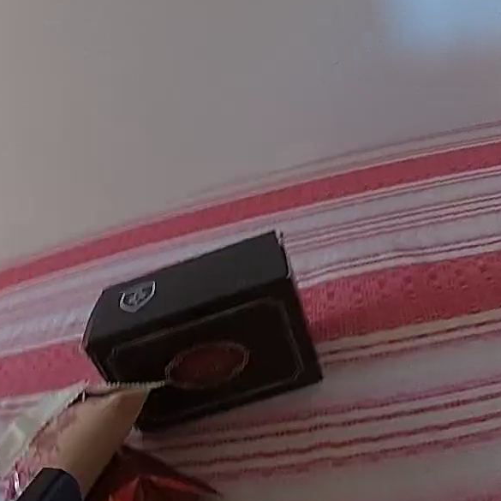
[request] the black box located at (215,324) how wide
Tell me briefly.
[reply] 3.5 in or so.
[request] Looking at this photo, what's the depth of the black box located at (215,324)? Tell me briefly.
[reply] The camera is 8.1 in from the black box located at (215,324).
